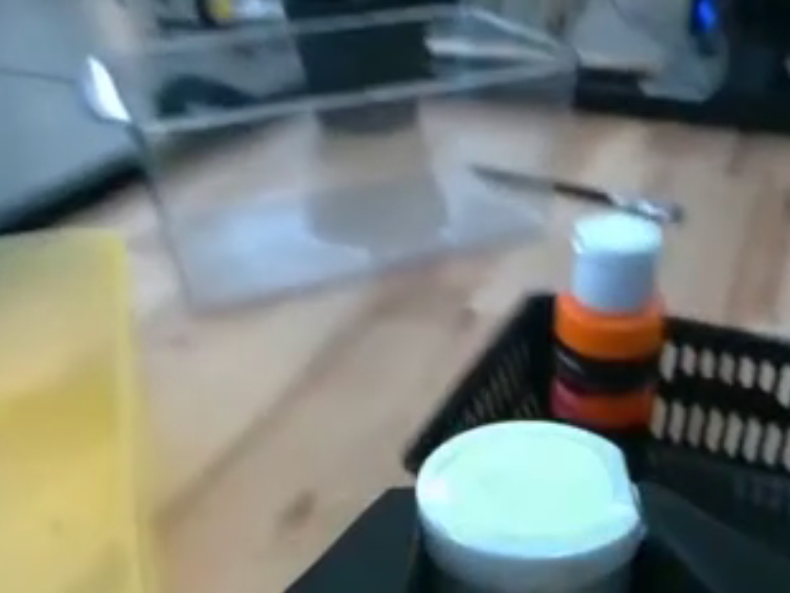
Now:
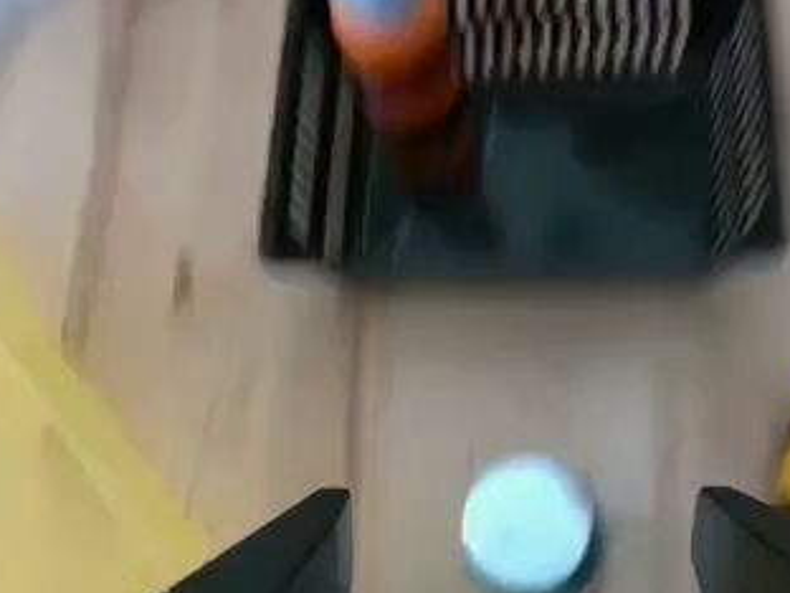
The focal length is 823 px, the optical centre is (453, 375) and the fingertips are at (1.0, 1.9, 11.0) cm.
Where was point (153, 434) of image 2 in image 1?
out of view
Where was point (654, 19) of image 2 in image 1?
out of view
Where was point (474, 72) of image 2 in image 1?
[663, 429]
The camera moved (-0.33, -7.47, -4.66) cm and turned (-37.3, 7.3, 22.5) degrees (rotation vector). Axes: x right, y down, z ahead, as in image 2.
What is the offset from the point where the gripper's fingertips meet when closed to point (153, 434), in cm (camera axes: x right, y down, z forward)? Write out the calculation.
Match in image 1: out of view, so can't triangulate
Depth: about 29.6 cm
Right of the camera = (x - centre x) * depth / focal length = (153 - 453) * 29.6 / 823 = -10.8 cm
Down from the camera = (y - centre y) * depth / focal length = (434 - 375) * 29.6 / 823 = 2.1 cm
Offset = (right, down, depth) - fingertips = (-10.8, 2.1, 29.6) - (1.0, 1.9, 11.0) = (-11.8, 0.2, 18.6) cm
Between the fingers? no
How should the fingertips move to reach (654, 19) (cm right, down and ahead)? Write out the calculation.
Match in image 1: out of view, so can't triangulate
Depth: about 28.0 cm
Right of the camera = (x - centre x) * depth / focal length = (654 - 453) * 28.0 / 823 = 6.8 cm
Down from the camera = (y - centre y) * depth / focal length = (19 - 375) * 28.0 / 823 = -12.1 cm
Offset = (right, down, depth) - fingertips = (6.8, -12.1, 28.0) - (1.0, 1.9, 11.0) = (5.8, -14.0, 17.0) cm
Between the fingers? no
